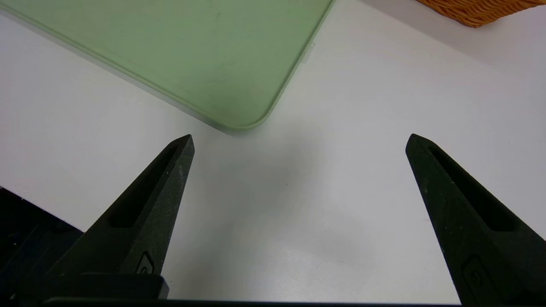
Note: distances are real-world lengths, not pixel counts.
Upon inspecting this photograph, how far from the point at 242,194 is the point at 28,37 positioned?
273 mm

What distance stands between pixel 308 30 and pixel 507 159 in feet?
0.865

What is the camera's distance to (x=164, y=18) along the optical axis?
0.984 feet

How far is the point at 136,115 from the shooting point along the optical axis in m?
0.273

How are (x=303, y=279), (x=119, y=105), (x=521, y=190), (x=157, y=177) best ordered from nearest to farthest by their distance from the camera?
(x=157, y=177), (x=303, y=279), (x=119, y=105), (x=521, y=190)

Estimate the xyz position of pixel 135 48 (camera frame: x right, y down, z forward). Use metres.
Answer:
(-0.147, -0.112, 0.288)

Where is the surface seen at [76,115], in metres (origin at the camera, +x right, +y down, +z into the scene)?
(-0.193, -0.039, 0.267)

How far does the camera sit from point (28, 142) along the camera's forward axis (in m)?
0.256

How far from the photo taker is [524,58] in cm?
34.1

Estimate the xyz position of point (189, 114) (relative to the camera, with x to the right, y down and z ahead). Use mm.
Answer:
(-87, -41, 278)

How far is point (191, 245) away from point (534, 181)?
36.6cm

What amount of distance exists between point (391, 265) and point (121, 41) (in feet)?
1.162

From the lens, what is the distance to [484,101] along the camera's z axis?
1.045 feet

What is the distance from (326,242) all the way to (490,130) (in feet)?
0.751

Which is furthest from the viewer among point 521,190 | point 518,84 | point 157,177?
point 518,84

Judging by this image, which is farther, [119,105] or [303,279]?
[119,105]

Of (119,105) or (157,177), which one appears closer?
(157,177)

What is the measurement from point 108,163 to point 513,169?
42.0 centimetres

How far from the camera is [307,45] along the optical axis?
31.0cm

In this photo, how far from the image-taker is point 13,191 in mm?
246

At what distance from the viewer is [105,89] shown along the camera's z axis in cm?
27.6

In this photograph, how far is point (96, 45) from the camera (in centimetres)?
28.5

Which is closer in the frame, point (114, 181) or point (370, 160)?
point (114, 181)
